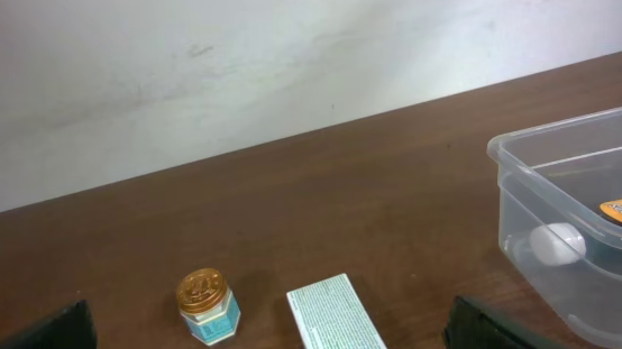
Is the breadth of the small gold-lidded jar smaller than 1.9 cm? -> No.
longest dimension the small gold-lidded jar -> 5.9 cm.
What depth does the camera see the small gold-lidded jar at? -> 27.9 cm.
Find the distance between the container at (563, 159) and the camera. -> 27.9 cm.
